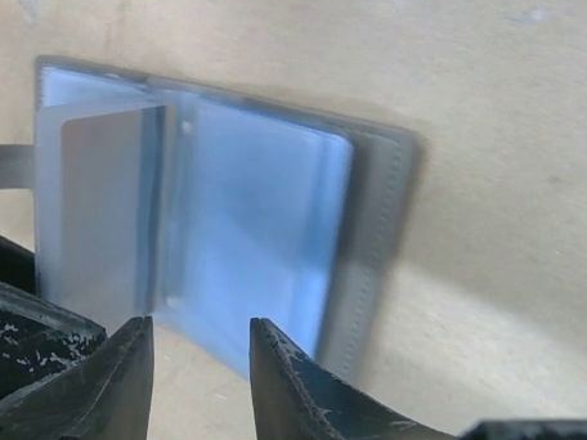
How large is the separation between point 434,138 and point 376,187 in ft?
0.08

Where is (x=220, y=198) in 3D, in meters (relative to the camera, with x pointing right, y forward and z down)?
(-0.026, 0.198, -0.008)

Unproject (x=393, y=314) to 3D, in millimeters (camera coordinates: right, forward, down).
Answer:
(33, 195, 32)

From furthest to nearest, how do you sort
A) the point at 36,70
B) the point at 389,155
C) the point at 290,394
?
the point at 36,70 > the point at 389,155 > the point at 290,394

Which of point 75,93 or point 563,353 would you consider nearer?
point 563,353

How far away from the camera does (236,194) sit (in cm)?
19.6

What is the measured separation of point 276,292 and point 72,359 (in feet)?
0.24

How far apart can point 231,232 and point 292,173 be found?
0.03 m

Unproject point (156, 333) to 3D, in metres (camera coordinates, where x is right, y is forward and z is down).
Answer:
(-0.062, 0.244, 0.051)

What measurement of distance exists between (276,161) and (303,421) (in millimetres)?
119

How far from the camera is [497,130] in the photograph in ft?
0.55

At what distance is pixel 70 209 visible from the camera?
0.540ft

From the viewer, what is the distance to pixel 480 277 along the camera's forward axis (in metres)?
0.18

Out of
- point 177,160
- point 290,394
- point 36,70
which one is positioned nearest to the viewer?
point 290,394

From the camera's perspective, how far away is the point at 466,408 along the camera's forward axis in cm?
19.3

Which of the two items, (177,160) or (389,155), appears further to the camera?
(177,160)

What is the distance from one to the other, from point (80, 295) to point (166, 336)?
2.74 inches

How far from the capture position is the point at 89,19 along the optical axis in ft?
0.70

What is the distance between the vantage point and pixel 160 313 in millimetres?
227

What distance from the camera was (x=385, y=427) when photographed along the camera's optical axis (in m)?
0.08

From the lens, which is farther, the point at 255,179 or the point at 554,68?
the point at 255,179

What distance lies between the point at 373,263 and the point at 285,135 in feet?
0.17

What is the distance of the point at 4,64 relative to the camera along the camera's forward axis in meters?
0.24
